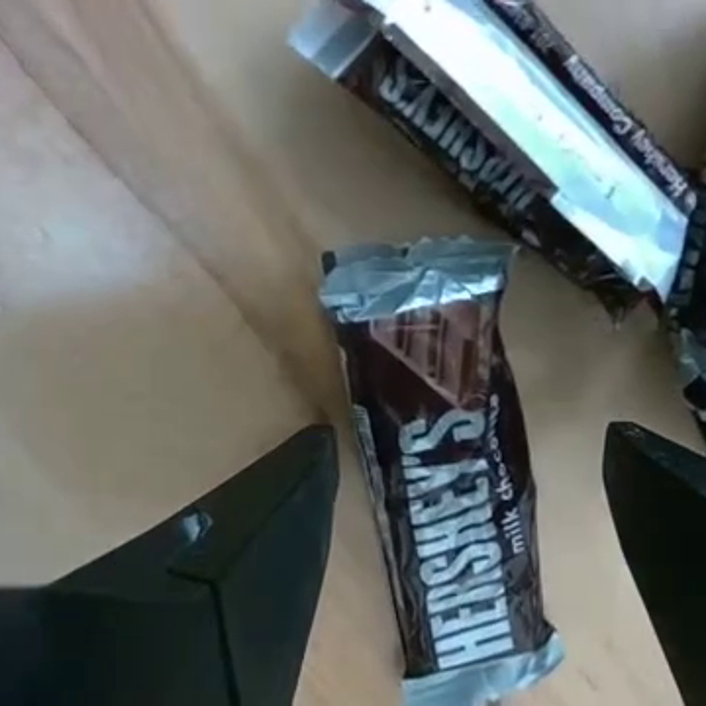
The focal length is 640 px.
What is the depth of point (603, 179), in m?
0.093
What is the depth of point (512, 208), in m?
0.098
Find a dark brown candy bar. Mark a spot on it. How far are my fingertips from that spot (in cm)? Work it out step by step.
Where the fingertips would meet: at (489, 456), depth ≈ 10.9 cm
Dark brown candy bar: at (410, 297), depth ≈ 9.7 cm
Forward = object depth − fingertip depth = 9.7 − 10.9 = -1.2 cm
Right of the fingertips ≈ -1.3 cm
Down from the fingertips ≈ -2.6 cm
Straight-line distance = √(forward² + right² + down²) = √((-1.2)² + (-1.3)² + (-2.6)²) = 3.1 cm
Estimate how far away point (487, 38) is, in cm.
8.5
